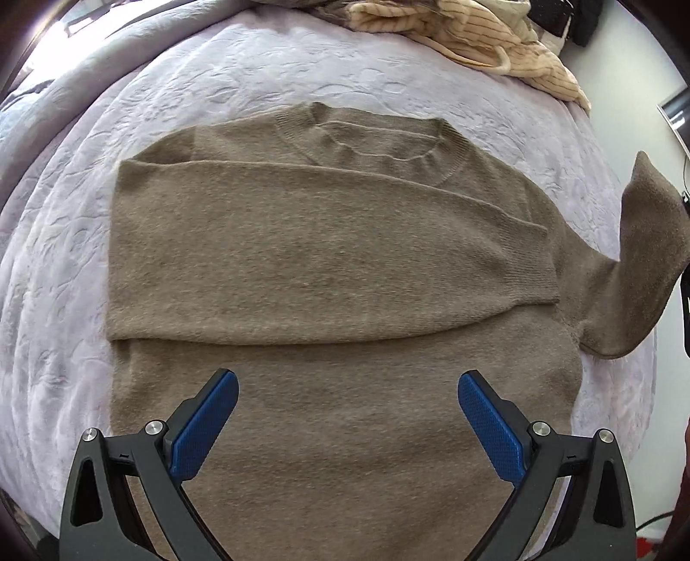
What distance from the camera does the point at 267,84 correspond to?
8.92 inches

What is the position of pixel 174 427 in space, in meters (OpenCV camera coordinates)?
(-0.053, 0.042, 0.062)

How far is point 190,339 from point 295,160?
172 mm

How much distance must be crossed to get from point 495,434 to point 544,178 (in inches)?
15.05

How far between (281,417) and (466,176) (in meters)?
0.282

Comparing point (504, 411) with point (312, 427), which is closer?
point (504, 411)

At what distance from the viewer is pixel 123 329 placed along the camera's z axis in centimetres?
15.0

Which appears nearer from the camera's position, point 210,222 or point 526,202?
point 210,222

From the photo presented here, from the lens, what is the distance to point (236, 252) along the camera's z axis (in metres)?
0.184

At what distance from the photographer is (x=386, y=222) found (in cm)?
21.5

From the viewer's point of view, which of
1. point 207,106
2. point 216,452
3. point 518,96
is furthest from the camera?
point 518,96

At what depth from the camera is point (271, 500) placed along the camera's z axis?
149 mm

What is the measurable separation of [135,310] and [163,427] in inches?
5.78

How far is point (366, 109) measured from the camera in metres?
0.235

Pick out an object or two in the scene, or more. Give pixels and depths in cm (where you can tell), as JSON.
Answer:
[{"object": "taupe knit sweater", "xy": [328, 268], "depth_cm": 19.5}, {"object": "lavender bedspread", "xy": [65, 259]}]

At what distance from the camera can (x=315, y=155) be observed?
0.218 meters

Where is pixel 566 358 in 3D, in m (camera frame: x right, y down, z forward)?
(0.244, 0.074, 0.213)

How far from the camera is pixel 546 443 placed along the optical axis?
0.051m
